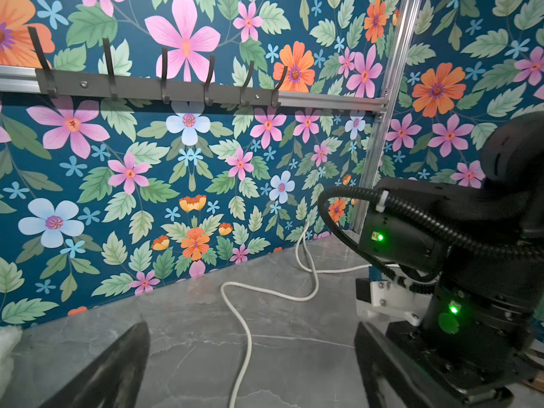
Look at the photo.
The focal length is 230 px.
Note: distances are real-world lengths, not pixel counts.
**How distant is the spot at column 220, row 238 from the spot at column 462, row 152? A rough figure will do.**
661 millimeters

**I want to know how far the spot at column 462, row 152 is from the camera. A rough figure will do.**
625 millimeters

**delta depth the spot at column 324, row 279 vs the spot at column 493, row 169? A rough figure will do.**
446 millimeters

**Which of these is closer to the viewer: the spot at column 166, row 98 or the spot at column 220, row 238?**
The spot at column 166, row 98

**Can you tell how far the spot at column 322, row 393 is from the camera? A rough figure will do.**
359 millimeters

**Guess how far the spot at column 94, row 134 is from the lens. A rough figure will do.**
372 millimeters

